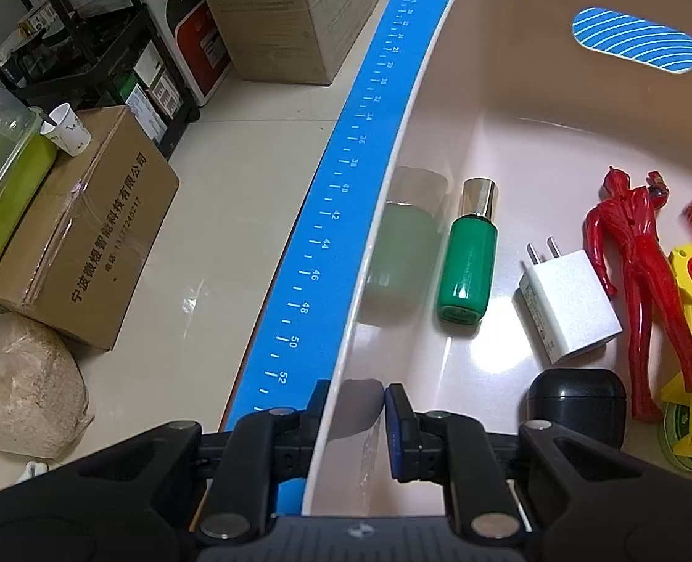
If I drew a straight line from the green bottle located at (x=467, y=262) to the white charger located at (x=568, y=305), how long would it be?
a) 52 mm
b) 24 mm
a)
Which lies at the greater depth: the beige plastic bin located at (x=516, y=84) or the cardboard box located at (x=84, y=238)?
a) the cardboard box
b) the beige plastic bin
a)
Give me the depth of point (x=411, y=247).
a) 225 mm
b) 155 mm
b)
depth of the black case located at (x=578, y=404)
a) 73 mm
b) 111 mm
c) 171 mm
d) 47 mm
c)
What is the distance between the camera and the blue mat located at (x=362, y=139)?
a) 73 mm
b) 279 mm
c) 142 mm
d) 545 mm
b)
Who's closer to the camera, point (x=483, y=30) or point (x=43, y=27)?
a) point (x=43, y=27)
b) point (x=483, y=30)
b)
